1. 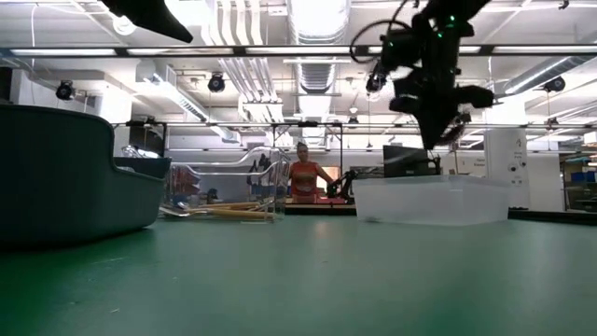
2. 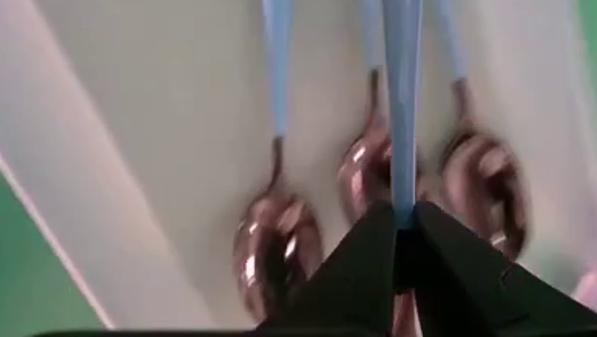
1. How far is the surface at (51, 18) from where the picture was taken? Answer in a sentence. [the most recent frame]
Its depth is about 21.5 cm.
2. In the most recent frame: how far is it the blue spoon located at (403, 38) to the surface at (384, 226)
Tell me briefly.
Close to 4.7 cm.
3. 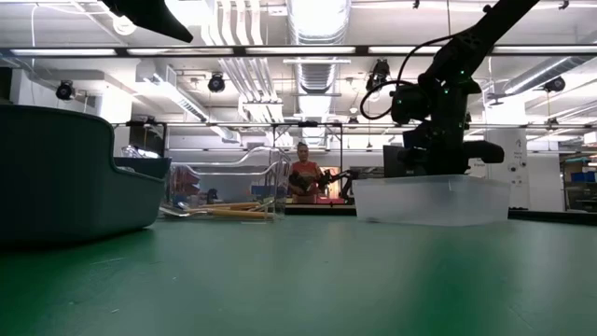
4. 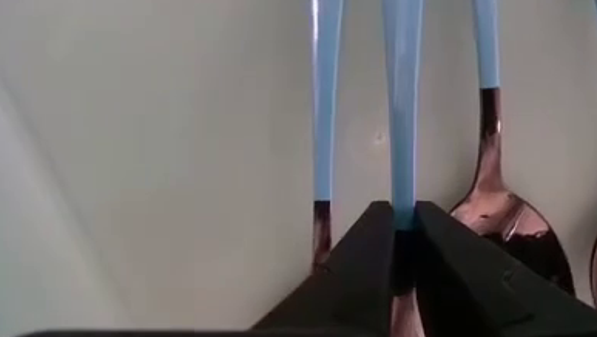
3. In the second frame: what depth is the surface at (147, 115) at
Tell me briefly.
Roughly 23.3 cm from the viewpoint.
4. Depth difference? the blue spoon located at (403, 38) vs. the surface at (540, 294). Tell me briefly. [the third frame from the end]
Approximately 4.8 cm.
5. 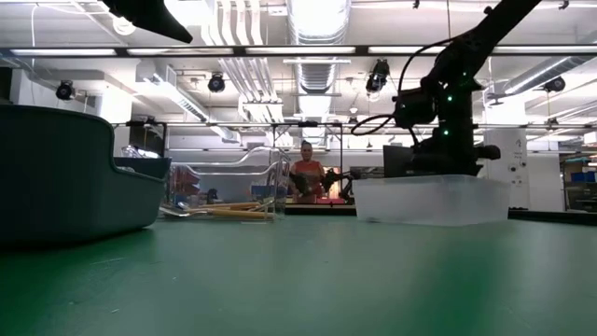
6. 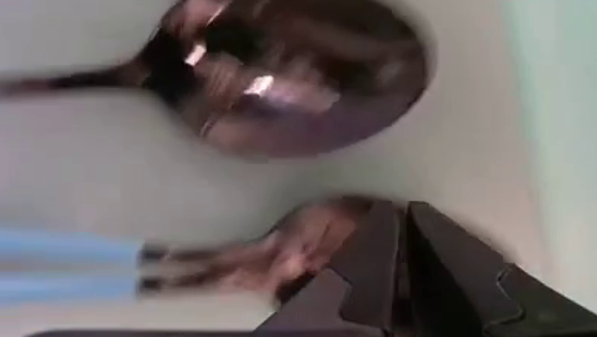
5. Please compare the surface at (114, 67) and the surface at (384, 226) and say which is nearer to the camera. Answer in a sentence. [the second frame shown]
I'd say the surface at (384, 226).
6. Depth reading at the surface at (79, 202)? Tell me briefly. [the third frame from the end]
14.9 cm or so.
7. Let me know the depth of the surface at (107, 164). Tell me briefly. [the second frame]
Looks like 23.6 cm.
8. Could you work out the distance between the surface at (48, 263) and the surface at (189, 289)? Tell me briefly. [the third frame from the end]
About 4.0 cm apart.
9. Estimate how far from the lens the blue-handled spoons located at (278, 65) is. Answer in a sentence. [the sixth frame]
The depth is 10.9 cm.
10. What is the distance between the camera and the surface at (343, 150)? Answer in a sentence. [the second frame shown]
Its depth is about 24.7 cm.
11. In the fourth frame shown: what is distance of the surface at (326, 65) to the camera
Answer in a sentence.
The surface at (326, 65) sits about 13.8 cm away.
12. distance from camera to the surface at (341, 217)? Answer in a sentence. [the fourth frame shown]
The camera is 15.1 cm from the surface at (341, 217).
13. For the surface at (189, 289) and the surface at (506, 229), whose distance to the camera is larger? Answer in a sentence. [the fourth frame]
The surface at (189, 289) is the more distant one.
